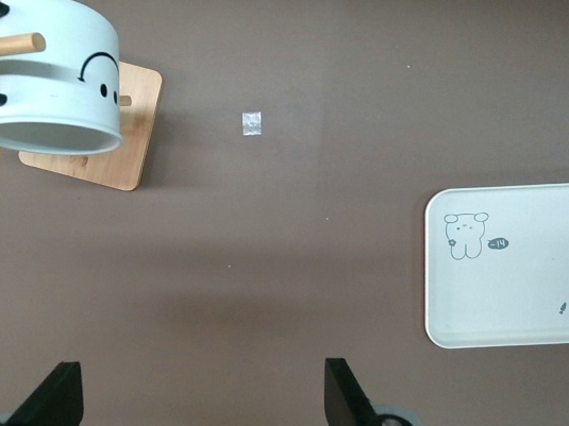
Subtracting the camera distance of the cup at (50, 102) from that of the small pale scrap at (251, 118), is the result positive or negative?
positive
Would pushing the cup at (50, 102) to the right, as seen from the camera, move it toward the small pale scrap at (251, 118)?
yes
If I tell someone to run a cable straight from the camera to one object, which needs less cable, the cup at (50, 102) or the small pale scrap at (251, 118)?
the cup
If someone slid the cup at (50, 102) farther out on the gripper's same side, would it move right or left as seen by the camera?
left
